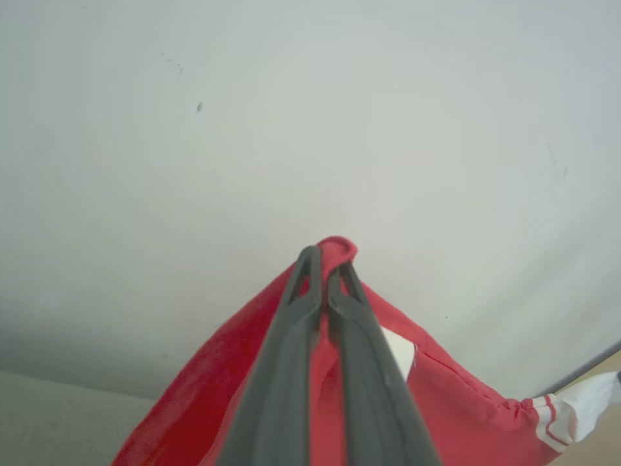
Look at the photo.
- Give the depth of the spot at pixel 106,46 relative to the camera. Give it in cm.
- 24.2 cm
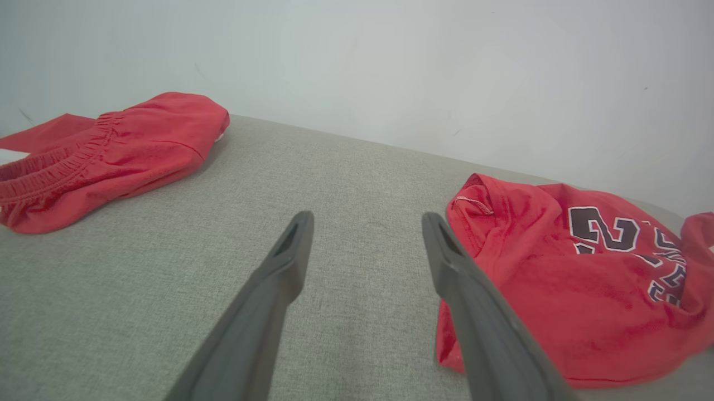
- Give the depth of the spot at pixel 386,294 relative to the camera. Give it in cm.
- 20.8 cm
